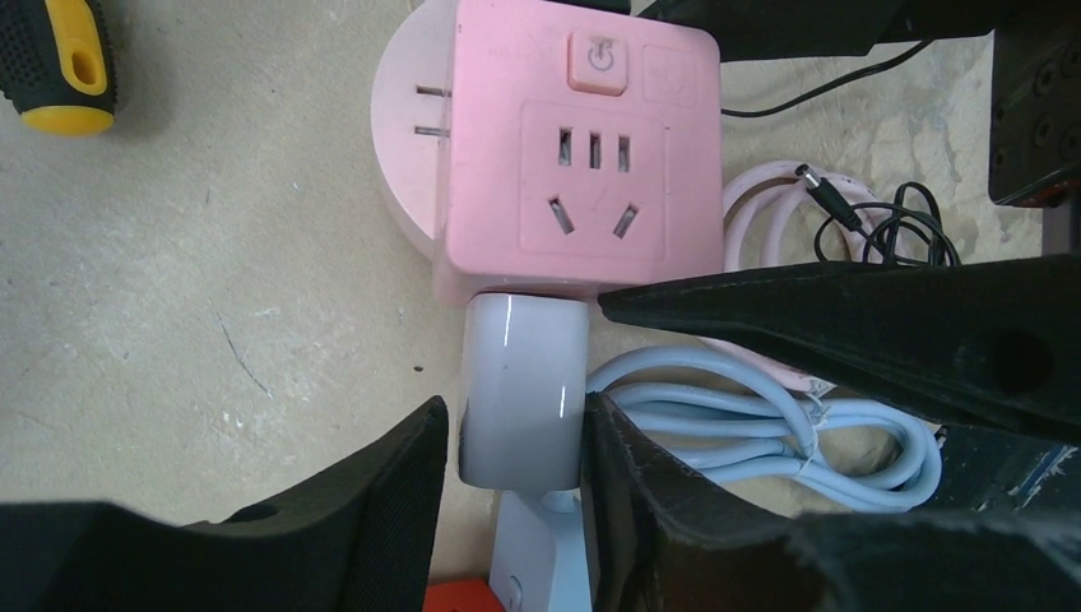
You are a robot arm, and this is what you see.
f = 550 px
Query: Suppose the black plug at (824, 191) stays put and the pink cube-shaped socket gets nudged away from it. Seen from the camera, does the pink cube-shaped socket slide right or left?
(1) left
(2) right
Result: 1
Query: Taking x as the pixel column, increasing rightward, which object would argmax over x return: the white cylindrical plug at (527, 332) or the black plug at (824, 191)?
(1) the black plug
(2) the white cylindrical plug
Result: 1
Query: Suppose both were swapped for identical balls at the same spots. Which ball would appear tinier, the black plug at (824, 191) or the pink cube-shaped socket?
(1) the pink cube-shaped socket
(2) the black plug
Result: 2
